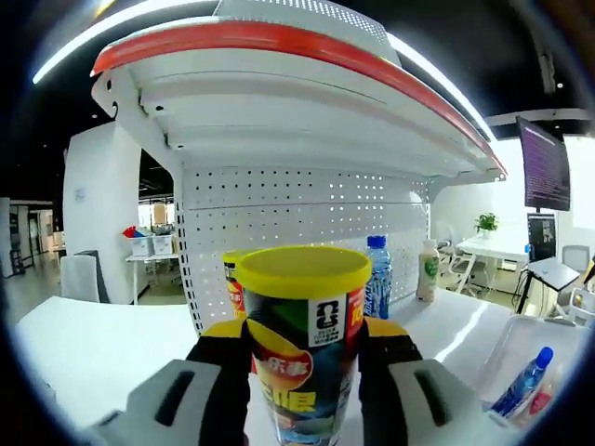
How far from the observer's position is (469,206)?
10.488 feet

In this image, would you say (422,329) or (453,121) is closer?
(453,121)

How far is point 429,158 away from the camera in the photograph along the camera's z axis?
32.1cm

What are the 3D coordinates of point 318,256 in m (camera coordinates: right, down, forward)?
(0.007, 0.015, 0.095)

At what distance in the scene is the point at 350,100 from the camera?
151 millimetres

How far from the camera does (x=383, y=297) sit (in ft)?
1.19

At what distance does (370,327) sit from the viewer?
87mm

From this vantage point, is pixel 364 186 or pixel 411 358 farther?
pixel 364 186

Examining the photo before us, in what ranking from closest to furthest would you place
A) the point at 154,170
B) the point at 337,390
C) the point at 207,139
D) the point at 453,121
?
the point at 337,390
the point at 453,121
the point at 207,139
the point at 154,170

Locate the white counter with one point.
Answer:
(101, 344)

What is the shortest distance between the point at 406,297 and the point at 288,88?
23.08 inches

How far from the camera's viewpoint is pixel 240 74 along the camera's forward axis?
0.10 metres

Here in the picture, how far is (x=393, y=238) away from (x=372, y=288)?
0.19 metres

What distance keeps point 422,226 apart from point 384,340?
1.940ft

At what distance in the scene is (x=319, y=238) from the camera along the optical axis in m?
0.41

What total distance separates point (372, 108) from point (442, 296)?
0.56 meters

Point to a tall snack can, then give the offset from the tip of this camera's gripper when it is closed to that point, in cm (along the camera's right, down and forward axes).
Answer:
(302, 372), offset (0.2, 1.6, -5.3)

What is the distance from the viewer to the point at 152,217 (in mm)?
4258

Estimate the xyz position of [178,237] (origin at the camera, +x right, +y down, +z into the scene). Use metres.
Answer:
(-0.229, 0.021, 0.307)
